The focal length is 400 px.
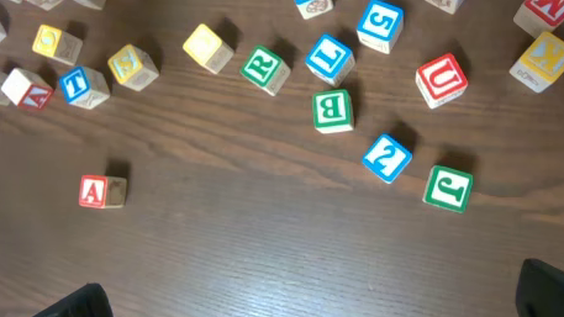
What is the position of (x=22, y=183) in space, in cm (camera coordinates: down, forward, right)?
(2.7, 45.5, -28.7)

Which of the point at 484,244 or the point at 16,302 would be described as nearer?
the point at 484,244

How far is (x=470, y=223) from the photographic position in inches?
12.63

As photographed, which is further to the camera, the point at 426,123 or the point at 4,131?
the point at 4,131

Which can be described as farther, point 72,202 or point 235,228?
point 72,202

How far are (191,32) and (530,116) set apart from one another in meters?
0.32

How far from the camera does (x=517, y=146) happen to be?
0.32 meters

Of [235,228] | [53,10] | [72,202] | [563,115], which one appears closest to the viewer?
[563,115]

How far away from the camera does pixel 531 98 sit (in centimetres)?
31.6

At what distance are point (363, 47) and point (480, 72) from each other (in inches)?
4.03

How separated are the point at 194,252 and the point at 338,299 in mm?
144

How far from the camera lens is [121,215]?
416 mm

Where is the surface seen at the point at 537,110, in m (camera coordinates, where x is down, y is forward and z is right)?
(-0.039, 0.314, 0.207)

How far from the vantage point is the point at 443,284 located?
323 millimetres

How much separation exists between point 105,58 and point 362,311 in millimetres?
366

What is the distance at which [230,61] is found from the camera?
396 mm

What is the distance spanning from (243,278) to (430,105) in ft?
0.74

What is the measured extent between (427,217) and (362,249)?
6.2 cm

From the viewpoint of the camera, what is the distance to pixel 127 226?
0.41 meters

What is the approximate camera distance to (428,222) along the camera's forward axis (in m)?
0.33

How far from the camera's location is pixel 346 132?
0.36 meters

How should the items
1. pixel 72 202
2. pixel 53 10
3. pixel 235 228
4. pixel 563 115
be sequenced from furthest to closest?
1. pixel 53 10
2. pixel 72 202
3. pixel 235 228
4. pixel 563 115

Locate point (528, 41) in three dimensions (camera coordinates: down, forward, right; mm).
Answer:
(-97, 320, 205)
